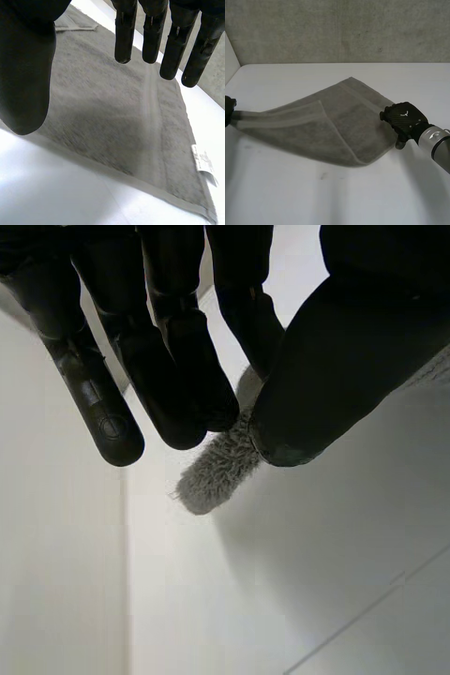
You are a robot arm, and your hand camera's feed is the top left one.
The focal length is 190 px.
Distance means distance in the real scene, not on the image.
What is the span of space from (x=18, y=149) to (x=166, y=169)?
15.1cm

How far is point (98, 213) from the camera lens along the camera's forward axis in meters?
0.133

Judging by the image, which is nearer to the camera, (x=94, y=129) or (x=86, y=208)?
(x=86, y=208)

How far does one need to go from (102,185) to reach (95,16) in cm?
51.0

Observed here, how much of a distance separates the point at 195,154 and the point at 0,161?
0.237m

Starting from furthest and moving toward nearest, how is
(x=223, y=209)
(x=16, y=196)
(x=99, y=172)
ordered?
(x=223, y=209) → (x=99, y=172) → (x=16, y=196)

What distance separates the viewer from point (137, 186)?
0.166 meters

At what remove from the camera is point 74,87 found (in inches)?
9.19

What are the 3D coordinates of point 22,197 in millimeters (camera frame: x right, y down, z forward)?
(-57, 54, 119)

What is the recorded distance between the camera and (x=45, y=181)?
5.21 inches

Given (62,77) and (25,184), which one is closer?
(25,184)

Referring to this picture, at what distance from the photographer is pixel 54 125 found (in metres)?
0.173

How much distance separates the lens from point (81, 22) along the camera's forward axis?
0.415 metres

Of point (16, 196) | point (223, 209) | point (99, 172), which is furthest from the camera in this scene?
point (223, 209)

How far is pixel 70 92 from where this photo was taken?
0.222m

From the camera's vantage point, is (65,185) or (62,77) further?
(62,77)

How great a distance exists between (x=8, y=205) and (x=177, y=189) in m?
0.154

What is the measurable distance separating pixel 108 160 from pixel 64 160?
0.043 m

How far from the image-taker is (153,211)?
0.155 meters

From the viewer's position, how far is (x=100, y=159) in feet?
0.556

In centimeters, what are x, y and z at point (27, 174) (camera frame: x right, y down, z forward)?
(-5.9, 4.3, 13.0)

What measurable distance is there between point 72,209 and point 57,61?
194 mm

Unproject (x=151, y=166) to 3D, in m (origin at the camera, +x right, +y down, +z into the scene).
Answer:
(0.042, 0.058, 0.196)
